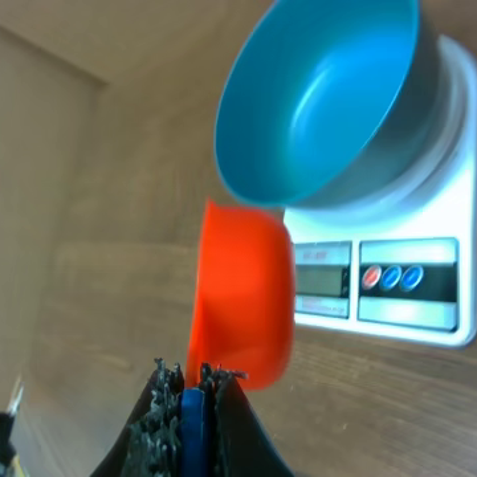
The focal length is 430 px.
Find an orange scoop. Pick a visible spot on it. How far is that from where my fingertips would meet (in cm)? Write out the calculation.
Where the fingertips would meet: at (206, 394), depth ≈ 9.5 cm
Orange scoop: at (241, 333), depth ≈ 11.8 cm
Forward = object depth − fingertip depth = 11.8 − 9.5 = 2.3 cm
Right of the fingertips ≈ 1.0 cm
Down from the fingertips ≈ -0.8 cm
Total distance = √(forward² + right² + down²) = √(2.3² + 1.0² + (-0.8)²) = 2.6 cm
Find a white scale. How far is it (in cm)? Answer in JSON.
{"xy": [388, 247], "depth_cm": 28.6}
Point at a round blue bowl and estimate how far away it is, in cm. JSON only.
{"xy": [326, 104], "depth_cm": 33.8}
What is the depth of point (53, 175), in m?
0.95
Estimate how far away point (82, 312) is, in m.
0.74
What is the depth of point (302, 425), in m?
0.33
